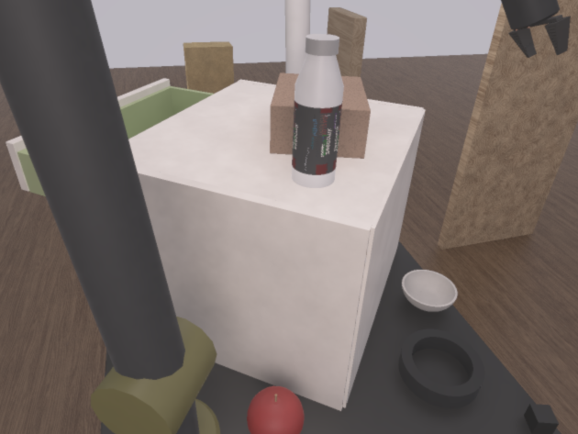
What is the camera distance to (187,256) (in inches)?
19.22

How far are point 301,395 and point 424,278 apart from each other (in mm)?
288

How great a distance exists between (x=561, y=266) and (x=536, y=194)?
0.350 metres

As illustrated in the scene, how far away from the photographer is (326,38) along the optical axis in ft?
1.231

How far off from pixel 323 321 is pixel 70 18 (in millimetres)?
350

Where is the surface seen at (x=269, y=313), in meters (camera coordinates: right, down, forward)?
(-0.022, 0.107, 0.484)

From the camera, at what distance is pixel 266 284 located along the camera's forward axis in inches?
18.20

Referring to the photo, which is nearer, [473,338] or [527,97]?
[473,338]

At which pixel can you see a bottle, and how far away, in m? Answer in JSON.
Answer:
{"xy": [317, 113], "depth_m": 0.394}

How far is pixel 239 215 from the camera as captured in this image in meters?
0.426

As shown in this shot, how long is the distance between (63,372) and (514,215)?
2.006m

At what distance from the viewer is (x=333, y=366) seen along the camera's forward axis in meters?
0.487

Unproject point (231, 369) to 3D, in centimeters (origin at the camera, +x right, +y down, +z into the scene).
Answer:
(-7.4, 19.7, 56.7)

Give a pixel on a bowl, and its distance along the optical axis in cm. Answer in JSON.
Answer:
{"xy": [428, 290], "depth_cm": 69.6}

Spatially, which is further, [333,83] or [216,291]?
[216,291]

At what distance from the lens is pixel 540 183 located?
6.605 ft

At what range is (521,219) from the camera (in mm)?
2113

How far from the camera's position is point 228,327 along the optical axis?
52.5 cm

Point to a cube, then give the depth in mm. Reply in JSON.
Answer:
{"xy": [540, 419], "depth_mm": 496}
